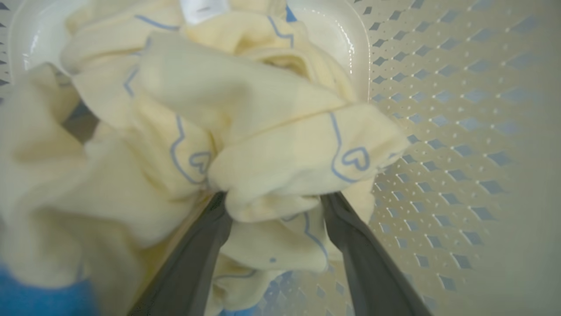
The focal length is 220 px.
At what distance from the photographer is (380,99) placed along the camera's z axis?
0.178 meters

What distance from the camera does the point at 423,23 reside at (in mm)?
163

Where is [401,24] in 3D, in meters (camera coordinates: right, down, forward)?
(0.094, -0.098, 0.161)

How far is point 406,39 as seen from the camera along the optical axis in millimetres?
165

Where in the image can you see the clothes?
(245,131)

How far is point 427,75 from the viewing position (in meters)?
0.176

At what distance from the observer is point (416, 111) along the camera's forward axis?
18.2 cm

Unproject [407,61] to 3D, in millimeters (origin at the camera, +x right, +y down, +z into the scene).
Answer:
(104, -73, 170)

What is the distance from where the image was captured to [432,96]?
18.0cm

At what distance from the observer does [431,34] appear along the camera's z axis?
0.547 feet

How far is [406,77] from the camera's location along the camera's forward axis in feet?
0.572
